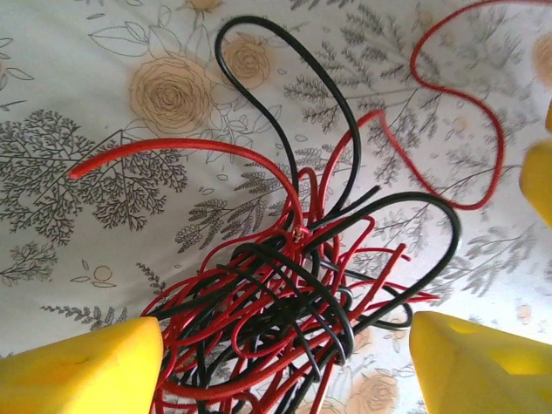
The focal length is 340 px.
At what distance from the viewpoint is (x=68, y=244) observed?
15.4 cm

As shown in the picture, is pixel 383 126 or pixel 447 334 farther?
pixel 383 126

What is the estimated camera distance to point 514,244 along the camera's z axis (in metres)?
0.22

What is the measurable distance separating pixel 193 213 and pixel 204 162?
26mm

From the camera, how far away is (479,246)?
0.706ft

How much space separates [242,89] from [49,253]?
119 millimetres

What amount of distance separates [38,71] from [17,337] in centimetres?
11.8

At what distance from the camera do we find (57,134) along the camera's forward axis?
0.503 ft

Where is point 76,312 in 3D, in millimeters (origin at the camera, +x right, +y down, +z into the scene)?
(-91, 48, 154)

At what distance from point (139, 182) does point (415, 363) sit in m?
0.14

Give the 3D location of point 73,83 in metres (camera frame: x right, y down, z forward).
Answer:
(-0.093, -0.057, 0.155)

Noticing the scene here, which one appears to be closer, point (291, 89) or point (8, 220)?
point (8, 220)

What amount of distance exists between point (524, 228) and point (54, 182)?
0.914 ft

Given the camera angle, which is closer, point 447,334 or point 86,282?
point 447,334

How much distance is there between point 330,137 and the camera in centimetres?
18.9

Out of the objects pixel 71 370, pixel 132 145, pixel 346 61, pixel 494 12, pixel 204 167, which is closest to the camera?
pixel 71 370

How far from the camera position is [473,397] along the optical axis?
64 mm

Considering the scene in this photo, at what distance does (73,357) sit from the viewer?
0.236 feet

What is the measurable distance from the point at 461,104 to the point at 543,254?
0.393ft

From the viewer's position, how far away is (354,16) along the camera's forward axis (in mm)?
194

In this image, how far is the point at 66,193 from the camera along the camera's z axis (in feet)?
0.51

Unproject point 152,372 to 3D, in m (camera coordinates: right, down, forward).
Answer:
(-0.032, 0.043, 0.089)

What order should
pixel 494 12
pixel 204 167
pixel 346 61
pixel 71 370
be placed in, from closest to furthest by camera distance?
1. pixel 71 370
2. pixel 204 167
3. pixel 346 61
4. pixel 494 12
